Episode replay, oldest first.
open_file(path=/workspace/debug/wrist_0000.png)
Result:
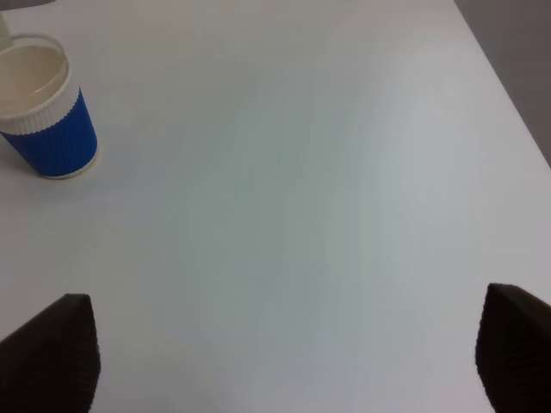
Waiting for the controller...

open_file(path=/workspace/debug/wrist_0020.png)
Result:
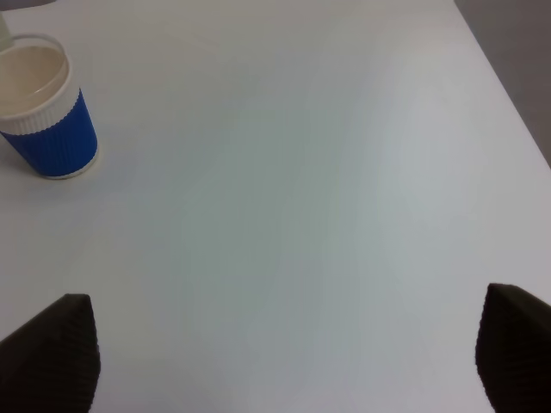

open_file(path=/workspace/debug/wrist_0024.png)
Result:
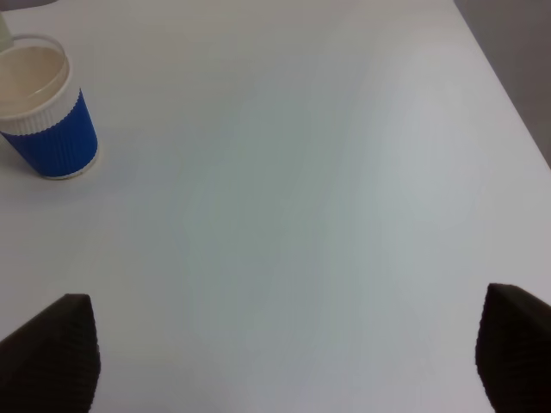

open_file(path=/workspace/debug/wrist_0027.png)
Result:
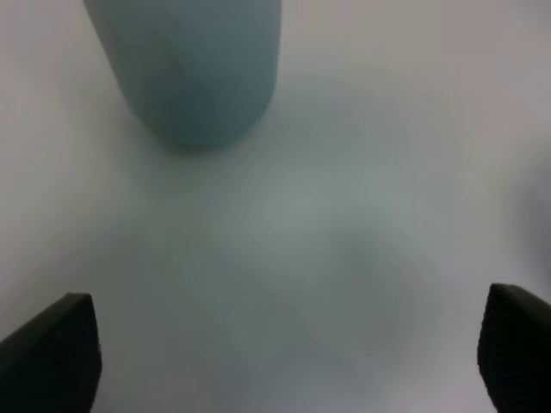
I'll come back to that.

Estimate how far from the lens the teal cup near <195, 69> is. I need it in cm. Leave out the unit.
17.6
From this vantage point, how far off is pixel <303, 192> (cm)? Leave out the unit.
21.5
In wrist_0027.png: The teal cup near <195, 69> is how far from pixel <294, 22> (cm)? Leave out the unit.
10.1
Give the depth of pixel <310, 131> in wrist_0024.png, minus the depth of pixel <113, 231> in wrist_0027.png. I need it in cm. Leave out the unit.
27.1
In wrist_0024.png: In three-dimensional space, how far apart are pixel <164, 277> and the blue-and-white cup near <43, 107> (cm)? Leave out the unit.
14.9
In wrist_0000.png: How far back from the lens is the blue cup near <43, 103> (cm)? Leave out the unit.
37.2
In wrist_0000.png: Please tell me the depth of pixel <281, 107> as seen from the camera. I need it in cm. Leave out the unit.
49.2
